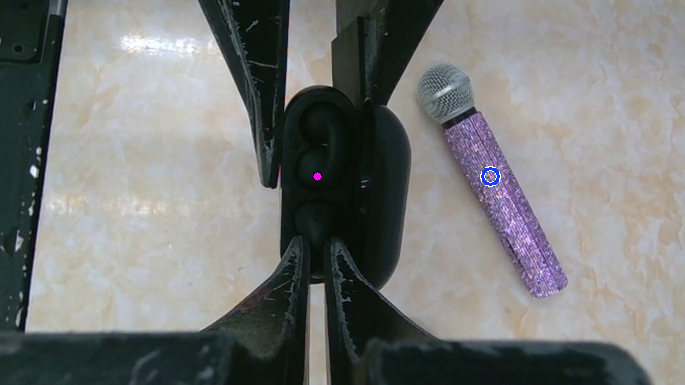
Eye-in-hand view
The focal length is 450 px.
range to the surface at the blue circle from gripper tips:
306 millimeters
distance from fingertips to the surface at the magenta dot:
25 millimeters
